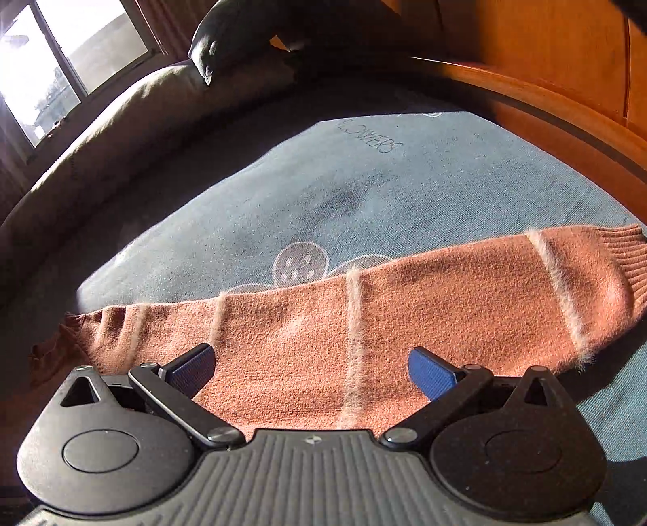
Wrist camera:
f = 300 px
> What distance is the sleeve seen at (364, 308) from the camera at?
199 mm
> From this vantage point, how far off is the point at (203, 152)?
542 mm
> Given 900 mm, is the point at (364, 94) nearer the camera than that? Answer yes or no.
Yes
> In this picture, how far from the camera is the point at (554, 266)?
155 mm
> From the camera's point of view, is the point at (502, 247) or the point at (154, 94) farther away?
The point at (154, 94)
> Quick one: depth of the point at (165, 239)?
366 mm
